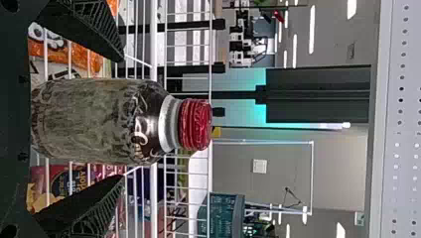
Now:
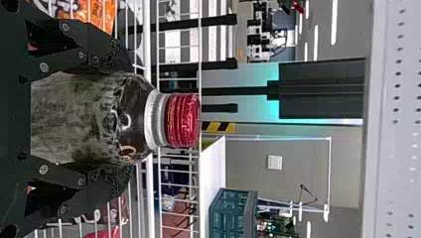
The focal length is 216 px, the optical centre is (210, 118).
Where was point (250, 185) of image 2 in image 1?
[235, 189]
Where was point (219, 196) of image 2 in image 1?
[207, 201]
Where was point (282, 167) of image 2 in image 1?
[267, 170]
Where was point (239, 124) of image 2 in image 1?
[226, 128]
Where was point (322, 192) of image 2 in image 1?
[305, 195]
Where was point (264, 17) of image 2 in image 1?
[246, 24]
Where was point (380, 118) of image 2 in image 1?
[385, 119]
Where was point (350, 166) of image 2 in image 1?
[330, 168]
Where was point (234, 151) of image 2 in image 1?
[221, 155]
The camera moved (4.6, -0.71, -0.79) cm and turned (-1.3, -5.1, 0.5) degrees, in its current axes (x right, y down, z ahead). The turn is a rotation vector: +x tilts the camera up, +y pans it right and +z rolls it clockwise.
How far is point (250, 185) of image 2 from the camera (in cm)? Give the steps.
Same point in image 1: (235, 189)
Lens distortion: small
With the camera's turn undone = (235, 189) rotated by (1.3, 5.1, -0.5) degrees = (255, 184)
Disparity in x = 255 − 250 = 5 px, too small to triangulate
Depth by eye ≈ 203.3 cm
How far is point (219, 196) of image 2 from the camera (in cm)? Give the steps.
Same point in image 1: (207, 201)
Lens distortion: small
With the camera's turn undone = (207, 201) rotated by (1.3, 5.1, -0.5) degrees = (227, 196)
Disparity in x = 227 − 219 = 8 px, too small to triangulate
Depth by eye ≈ 133.6 cm
